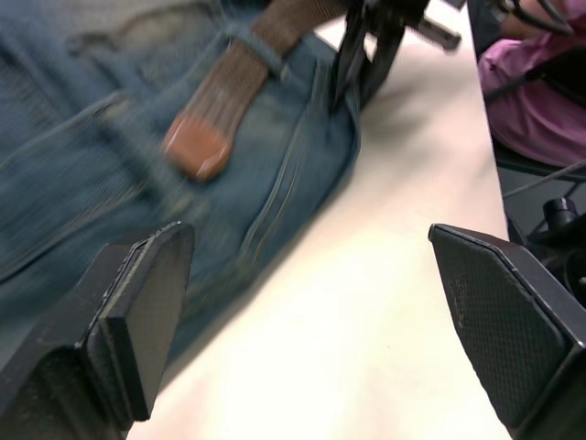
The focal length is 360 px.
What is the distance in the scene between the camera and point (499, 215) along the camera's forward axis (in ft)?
0.910

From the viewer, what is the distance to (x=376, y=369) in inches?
7.71

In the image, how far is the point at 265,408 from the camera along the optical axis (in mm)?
177

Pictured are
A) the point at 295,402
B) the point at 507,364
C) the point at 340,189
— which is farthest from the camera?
the point at 340,189

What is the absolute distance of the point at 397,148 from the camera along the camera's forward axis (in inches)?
11.24

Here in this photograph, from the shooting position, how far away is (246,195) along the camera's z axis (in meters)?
0.210

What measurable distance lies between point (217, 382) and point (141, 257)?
0.132m

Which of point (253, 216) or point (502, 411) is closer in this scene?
point (502, 411)

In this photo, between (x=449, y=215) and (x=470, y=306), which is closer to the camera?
(x=470, y=306)

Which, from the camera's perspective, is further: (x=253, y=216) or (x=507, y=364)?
(x=253, y=216)

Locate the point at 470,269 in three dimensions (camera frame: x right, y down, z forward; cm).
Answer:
(4.1, 1.2, 8.3)

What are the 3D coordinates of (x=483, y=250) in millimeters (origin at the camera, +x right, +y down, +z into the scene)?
(41, 7, 77)

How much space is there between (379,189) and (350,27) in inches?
4.37

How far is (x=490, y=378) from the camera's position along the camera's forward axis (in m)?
0.075

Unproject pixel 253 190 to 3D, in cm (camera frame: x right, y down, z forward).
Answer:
(-2.4, -1.7, 21.4)

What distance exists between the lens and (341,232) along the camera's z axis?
235 millimetres

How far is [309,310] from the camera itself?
20.7 cm

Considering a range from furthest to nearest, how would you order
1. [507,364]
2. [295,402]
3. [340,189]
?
[340,189] > [295,402] > [507,364]

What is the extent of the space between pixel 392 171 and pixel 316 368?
0.154 meters

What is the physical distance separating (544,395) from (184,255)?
0.264 ft

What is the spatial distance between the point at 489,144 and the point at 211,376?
299 mm

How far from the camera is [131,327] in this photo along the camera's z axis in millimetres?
60
